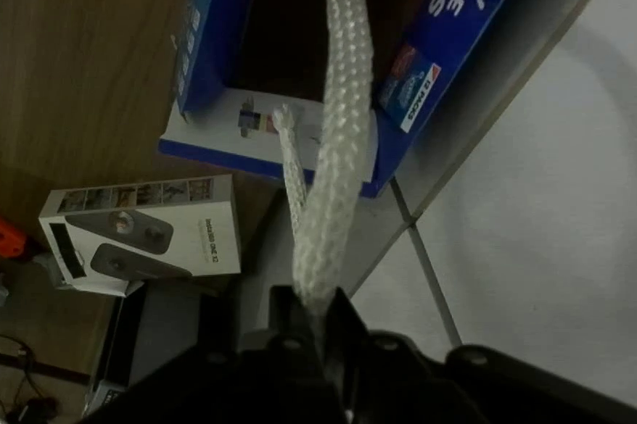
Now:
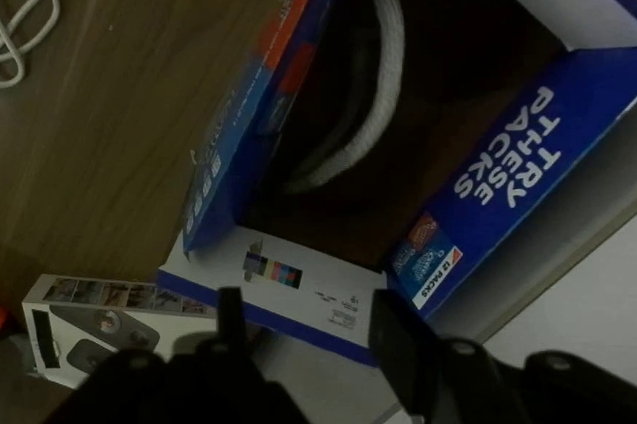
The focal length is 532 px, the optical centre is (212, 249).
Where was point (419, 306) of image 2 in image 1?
[407, 129]
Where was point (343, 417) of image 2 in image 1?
[353, 258]
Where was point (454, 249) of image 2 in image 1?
[433, 66]
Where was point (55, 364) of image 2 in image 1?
[81, 273]
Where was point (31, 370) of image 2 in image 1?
[60, 284]
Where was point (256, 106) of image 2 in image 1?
out of view
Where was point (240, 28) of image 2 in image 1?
out of view
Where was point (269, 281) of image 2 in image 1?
[265, 134]
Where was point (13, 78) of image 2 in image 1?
out of view
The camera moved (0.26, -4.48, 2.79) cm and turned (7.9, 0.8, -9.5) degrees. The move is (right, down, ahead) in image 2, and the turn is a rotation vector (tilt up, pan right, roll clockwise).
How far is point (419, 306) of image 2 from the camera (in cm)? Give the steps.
Match in image 1: (407, 129)
Lens distortion: small
Without the rotation = (407, 129) rotated by (-7.9, -0.8, 9.5) degrees = (406, 236)
Shift in y = 236 - 306 = -70 px
Pixels from centre = 236 - 249 = -13 px
Depth = (focal length · move down - pixels from centre · move ahead) / shift = (532 · (-4.48) - (-13) · 2.79) / (-70) = (-2383.36 - (-36.27)) / (-70) = -2347.09 / (-70) = 33.5 cm
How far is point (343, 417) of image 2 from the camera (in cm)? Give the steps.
Match in image 1: (353, 258)
Lens distortion: small
Without the rotation = (353, 258) rotated by (-7.9, -0.8, 9.5) degrees = (338, 354)
Shift in y = 354 - 417 = -63 px
Pixels from centre = 354 - 249 = 105 px
Depth = (focal length · move down - pixels from centre · move ahead) / shift = (532 · (-4.48) - 105 · 2.79) / (-63) = (-2383.36 - 292.95) / (-63) = -2676.31 / (-63) = 42.5 cm
